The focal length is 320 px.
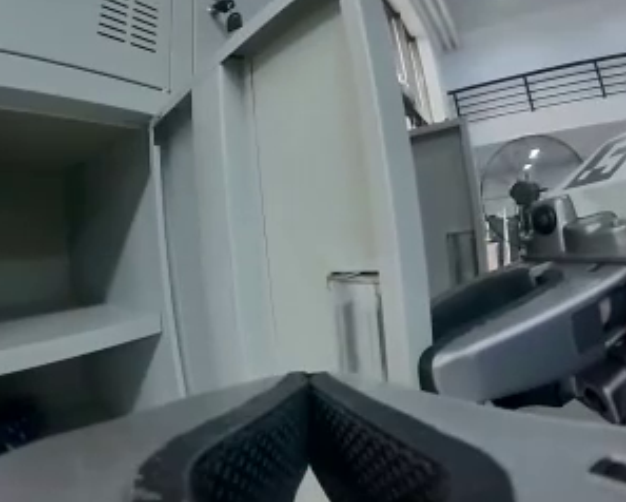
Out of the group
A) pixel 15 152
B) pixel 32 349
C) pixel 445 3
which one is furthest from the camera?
pixel 445 3

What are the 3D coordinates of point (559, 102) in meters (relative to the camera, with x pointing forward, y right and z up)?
(4.964, 4.873, 2.804)

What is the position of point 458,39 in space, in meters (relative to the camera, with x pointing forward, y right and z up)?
(5.796, 3.255, 4.599)

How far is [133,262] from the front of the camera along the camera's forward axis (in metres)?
0.368

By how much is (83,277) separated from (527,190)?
2.177 metres

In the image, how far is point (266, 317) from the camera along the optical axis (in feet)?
0.737

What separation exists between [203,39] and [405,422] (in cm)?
43.3

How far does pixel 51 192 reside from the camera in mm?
495

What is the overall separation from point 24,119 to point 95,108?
0.077 m

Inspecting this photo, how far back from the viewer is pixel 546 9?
15.029 ft

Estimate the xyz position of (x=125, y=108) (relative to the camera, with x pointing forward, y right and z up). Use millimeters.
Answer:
(256, -178, 132)

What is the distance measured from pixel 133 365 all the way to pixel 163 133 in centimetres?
31.5

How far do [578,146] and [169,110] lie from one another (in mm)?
7243

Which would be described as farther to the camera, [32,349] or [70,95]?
[70,95]

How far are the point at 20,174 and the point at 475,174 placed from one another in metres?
0.753

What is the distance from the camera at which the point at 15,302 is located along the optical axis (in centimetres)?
44.7

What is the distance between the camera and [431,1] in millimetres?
4582

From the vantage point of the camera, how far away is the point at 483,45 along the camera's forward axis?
5.525 m

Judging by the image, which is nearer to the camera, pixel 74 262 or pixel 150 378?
pixel 150 378

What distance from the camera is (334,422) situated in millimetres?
92

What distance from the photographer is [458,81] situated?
6003 millimetres

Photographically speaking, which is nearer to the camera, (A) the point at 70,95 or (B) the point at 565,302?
(B) the point at 565,302

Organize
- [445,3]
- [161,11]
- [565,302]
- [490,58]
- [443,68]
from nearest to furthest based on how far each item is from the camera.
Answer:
[565,302] → [161,11] → [445,3] → [490,58] → [443,68]
